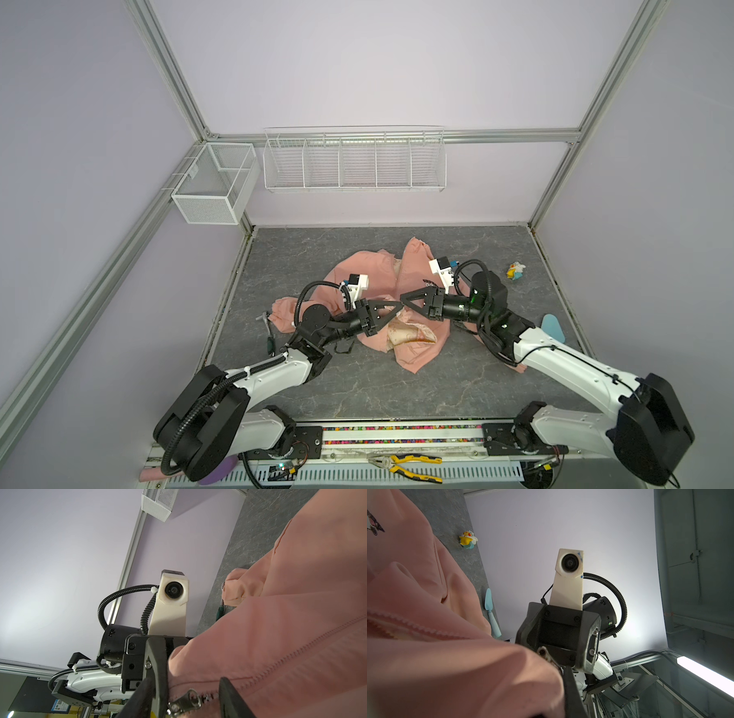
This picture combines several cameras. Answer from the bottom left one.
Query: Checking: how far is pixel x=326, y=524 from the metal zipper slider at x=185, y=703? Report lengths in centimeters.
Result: Approximately 35.6 centimeters.
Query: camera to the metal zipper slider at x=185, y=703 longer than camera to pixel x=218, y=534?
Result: no
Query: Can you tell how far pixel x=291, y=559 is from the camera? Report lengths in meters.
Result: Looks like 0.285 meters.
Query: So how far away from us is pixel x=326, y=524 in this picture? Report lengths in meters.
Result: That's 0.255 meters.
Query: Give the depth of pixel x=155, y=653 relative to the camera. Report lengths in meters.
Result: That's 0.139 meters.
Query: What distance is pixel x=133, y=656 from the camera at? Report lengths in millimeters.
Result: The camera is 172 millimeters from pixel x=133, y=656.
